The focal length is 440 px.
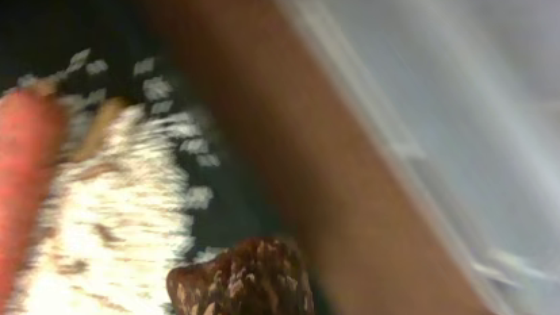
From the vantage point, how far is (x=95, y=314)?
0.204 meters

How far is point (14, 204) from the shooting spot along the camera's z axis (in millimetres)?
193

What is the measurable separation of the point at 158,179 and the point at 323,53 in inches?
4.43

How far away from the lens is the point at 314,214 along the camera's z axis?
0.234 metres

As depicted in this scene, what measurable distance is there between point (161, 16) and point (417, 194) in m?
0.170

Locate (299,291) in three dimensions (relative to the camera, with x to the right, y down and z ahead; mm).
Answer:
(4, 26, 86)

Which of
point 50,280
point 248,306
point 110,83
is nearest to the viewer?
point 248,306

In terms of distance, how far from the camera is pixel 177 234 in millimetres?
222

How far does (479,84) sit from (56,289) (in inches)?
9.68

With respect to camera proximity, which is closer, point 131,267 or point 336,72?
point 131,267

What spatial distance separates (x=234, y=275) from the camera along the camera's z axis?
0.082 meters

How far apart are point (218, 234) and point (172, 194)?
32mm

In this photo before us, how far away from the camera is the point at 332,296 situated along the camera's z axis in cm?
22.8

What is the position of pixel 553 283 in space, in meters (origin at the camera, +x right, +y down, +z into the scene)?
(0.143, 0.066, 0.233)

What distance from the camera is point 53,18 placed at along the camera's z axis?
0.774 feet

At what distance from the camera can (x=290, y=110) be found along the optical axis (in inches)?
9.52

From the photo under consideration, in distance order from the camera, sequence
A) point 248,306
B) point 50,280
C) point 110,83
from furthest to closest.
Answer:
1. point 110,83
2. point 50,280
3. point 248,306

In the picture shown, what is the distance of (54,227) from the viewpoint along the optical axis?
20.6 cm

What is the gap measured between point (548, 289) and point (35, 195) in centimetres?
26.3

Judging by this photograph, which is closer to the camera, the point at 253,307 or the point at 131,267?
the point at 253,307

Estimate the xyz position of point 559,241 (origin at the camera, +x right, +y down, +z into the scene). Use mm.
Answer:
(149, 45, 239)

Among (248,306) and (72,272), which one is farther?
(72,272)

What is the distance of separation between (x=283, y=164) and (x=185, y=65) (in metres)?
0.075
